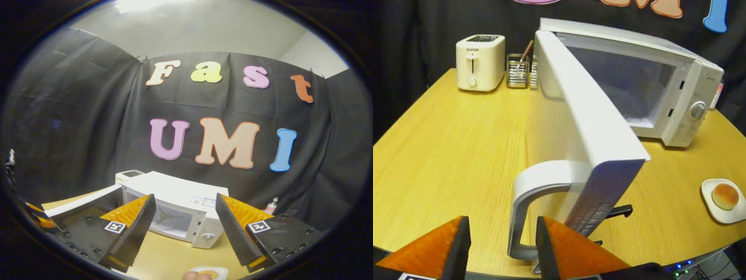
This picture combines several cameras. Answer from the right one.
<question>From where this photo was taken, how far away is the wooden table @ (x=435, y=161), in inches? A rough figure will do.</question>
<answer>Estimated at 15 inches.</answer>
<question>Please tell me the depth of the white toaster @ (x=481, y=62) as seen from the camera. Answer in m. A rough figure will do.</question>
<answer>About 0.57 meters.</answer>
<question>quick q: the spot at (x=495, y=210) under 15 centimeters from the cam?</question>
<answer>no</answer>
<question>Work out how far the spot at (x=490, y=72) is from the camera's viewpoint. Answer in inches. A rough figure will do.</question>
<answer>Roughly 24 inches.</answer>
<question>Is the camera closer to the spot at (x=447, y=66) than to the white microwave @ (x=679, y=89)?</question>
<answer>no</answer>
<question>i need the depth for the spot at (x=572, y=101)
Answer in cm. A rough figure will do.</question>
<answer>Its depth is about 14 centimeters.</answer>
